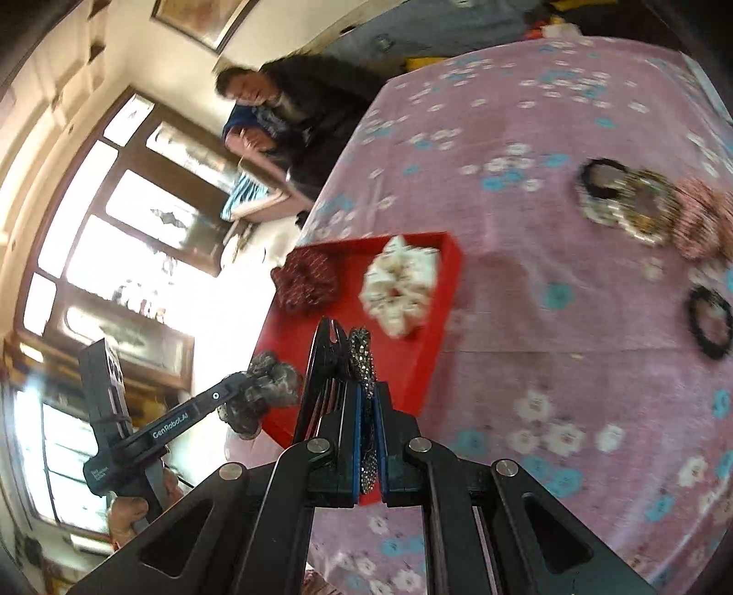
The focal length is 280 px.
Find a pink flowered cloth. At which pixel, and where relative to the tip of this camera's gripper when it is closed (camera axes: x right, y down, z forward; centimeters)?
(527,137), offset (19.1, -24.2, 10.7)

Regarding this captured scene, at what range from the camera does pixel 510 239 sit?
0.724 feet

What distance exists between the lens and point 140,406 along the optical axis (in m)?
2.39

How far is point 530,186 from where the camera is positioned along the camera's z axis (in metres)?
0.22

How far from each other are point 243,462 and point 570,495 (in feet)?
1.29

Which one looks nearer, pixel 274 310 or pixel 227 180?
pixel 274 310

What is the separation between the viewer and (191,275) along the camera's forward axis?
3.13 metres

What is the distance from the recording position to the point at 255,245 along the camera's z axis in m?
2.74

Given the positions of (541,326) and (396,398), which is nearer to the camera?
(541,326)

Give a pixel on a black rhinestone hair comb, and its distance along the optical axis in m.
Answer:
(362, 357), 0.132 m

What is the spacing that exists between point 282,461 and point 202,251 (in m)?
3.72

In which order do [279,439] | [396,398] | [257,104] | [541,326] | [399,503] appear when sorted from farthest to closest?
[257,104] → [279,439] → [396,398] → [541,326] → [399,503]

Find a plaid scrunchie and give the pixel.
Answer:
[701,220]

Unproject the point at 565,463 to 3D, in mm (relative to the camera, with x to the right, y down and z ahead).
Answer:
(138, 100, 134)

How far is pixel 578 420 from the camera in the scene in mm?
139

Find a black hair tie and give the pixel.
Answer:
[710,327]

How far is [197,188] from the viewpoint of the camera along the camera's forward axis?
2813 mm

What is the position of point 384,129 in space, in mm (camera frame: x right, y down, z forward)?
(41, -336, 427)

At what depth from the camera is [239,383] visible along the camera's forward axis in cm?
24.6

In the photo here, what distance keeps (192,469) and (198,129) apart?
13.086ft

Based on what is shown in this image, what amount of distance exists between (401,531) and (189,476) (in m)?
3.01
